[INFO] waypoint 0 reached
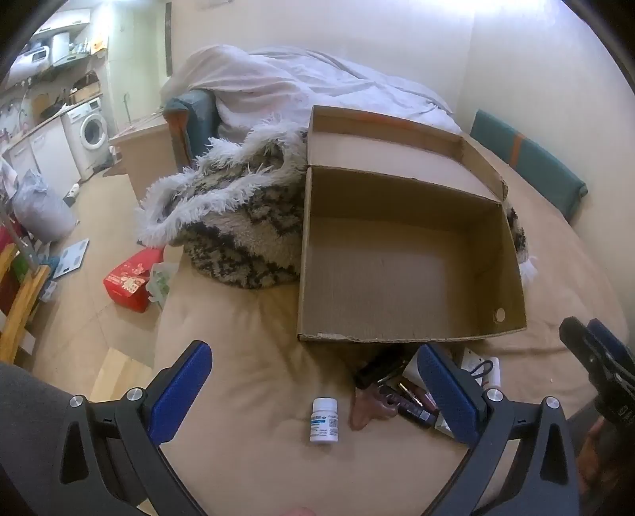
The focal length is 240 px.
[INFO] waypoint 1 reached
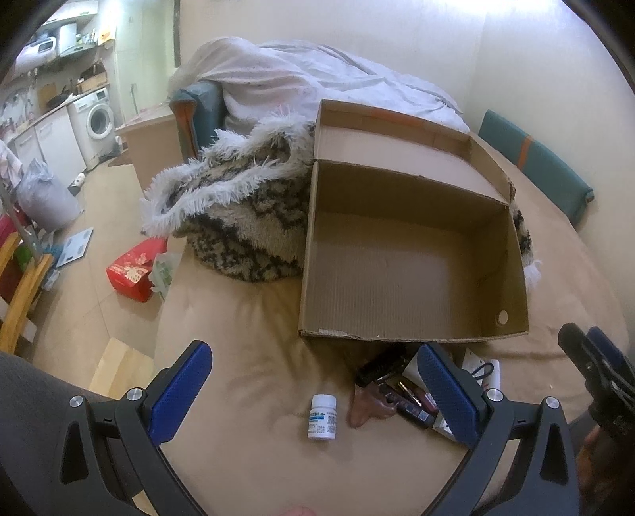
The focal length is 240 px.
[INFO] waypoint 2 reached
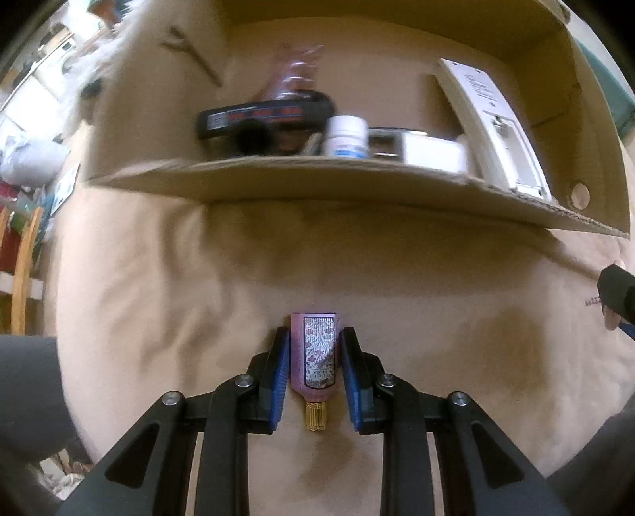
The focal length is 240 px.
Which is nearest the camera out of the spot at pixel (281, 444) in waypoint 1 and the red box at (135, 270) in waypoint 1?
spot at pixel (281, 444) in waypoint 1
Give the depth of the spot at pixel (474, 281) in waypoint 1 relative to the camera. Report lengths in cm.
32.8
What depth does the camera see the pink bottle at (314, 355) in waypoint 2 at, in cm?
10.7
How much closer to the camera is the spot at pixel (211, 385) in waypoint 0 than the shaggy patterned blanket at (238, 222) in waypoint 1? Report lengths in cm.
5.9
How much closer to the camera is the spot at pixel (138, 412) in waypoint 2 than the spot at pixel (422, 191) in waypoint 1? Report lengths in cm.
16.9
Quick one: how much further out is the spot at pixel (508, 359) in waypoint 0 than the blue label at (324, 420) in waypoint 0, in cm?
6.0
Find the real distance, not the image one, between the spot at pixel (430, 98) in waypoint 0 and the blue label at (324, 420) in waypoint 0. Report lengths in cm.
173.6
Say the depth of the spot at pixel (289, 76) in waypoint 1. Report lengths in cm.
42.6
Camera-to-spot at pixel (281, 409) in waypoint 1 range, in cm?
22.3
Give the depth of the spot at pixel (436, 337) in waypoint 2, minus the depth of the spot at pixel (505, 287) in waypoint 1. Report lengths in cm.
-15.3
